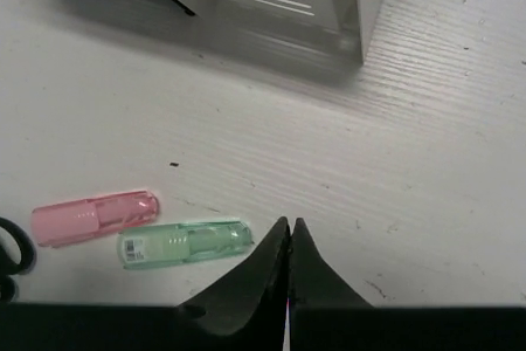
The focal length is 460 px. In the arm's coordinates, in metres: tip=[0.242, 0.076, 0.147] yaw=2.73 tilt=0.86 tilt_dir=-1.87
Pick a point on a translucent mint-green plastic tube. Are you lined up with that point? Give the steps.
Translucent mint-green plastic tube: pixel (186, 241)
Where the gripper would land if it went straight down: (328, 197)
Offset right in the image: about -0.088 m
Offset up in the image: about -0.029 m
Image right, in the arm's axes = (cos(yaw), sin(yaw)) = (cos(2.73), sin(2.73)) = (-0.916, 0.400)
Image up, in the arm's axes = (-sin(yaw), cos(yaw)) = (-0.400, -0.916)
Move = offset right * image right + offset up * image up = -0.088 * (-0.916, 0.400) + (-0.029) * (-0.400, -0.916) = (0.092, -0.009) m
New position = tip + move = (0.242, 0.076) + (0.092, -0.009) = (0.334, 0.067) m
Distance to move = sqrt(0.092^2 + (-0.009)^2) = 0.092 m
Lined up (within 0.02 m)? 0.092 >= 0.02, so no
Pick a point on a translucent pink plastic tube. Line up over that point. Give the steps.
Translucent pink plastic tube: pixel (94, 218)
Where the gripper would land if it went straight down: (328, 197)
Offset right in the image: about -0.151 m
Offset up in the image: about -0.017 m
Image right, in the arm's axes = (cos(yaw), sin(yaw)) = (cos(2.73), sin(2.73)) = (-0.916, 0.400)
Image up, in the arm's axes = (-sin(yaw), cos(yaw)) = (-0.400, -0.916)
Move = offset right * image right + offset up * image up = -0.151 * (-0.916, 0.400) + (-0.017) * (-0.400, -0.916) = (0.145, -0.045) m
New position = tip + move = (0.242, 0.076) + (0.145, -0.045) = (0.387, 0.031) m
Distance to move = sqrt(0.145^2 + (-0.045)^2) = 0.152 m
Lined up before moving (within 0.02 m)? 0.152 >= 0.02, so no
